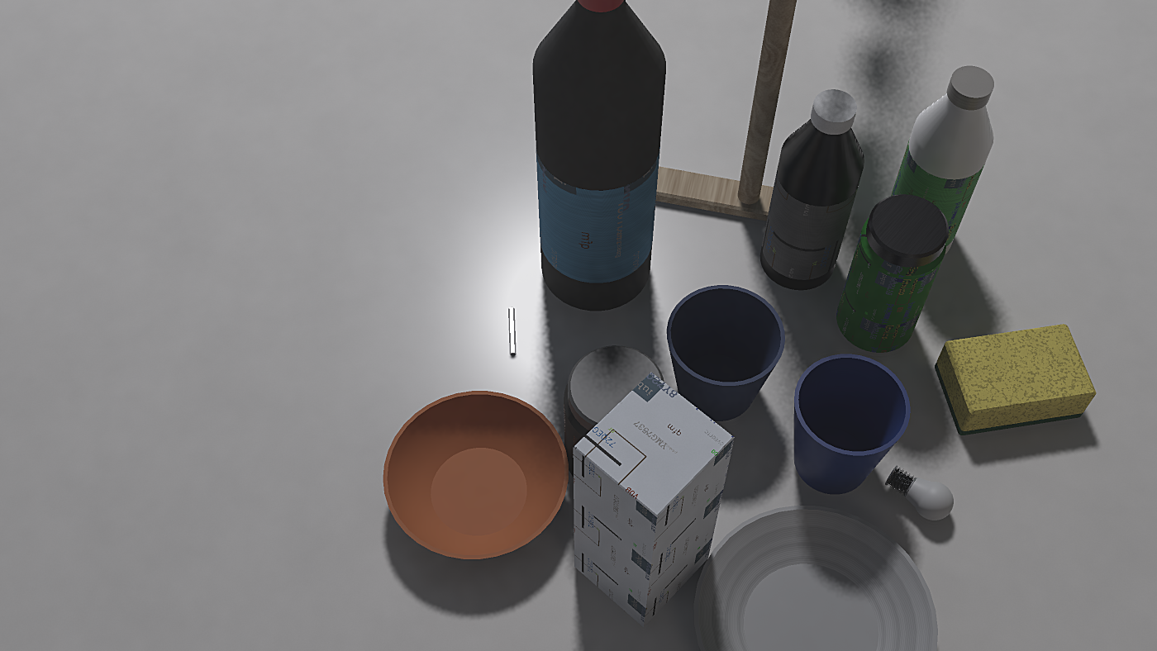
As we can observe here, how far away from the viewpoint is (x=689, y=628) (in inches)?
35.75

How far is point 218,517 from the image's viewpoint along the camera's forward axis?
0.952m

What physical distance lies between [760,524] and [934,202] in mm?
282

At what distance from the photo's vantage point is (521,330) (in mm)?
1035

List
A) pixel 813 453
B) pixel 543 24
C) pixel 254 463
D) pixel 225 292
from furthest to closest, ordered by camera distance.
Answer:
pixel 543 24
pixel 225 292
pixel 254 463
pixel 813 453

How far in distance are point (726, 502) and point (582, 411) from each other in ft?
0.493

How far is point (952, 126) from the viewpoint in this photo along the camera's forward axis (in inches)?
37.24

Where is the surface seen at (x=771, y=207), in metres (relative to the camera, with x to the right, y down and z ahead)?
(0.147, -0.090, 1.007)

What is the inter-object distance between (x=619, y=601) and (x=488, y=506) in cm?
11.9

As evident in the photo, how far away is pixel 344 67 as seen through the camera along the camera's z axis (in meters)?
1.180

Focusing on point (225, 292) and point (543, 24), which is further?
point (543, 24)

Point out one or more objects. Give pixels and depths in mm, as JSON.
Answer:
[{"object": "cup", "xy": [845, 420], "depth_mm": 974}]

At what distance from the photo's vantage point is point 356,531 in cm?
94.6

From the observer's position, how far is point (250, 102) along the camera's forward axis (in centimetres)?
115.9

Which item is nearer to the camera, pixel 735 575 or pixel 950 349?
pixel 735 575

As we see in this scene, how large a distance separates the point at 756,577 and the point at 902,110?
459 millimetres

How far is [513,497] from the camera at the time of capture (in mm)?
955

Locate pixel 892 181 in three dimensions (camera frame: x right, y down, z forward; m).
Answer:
(0.264, -0.121, 1.112)
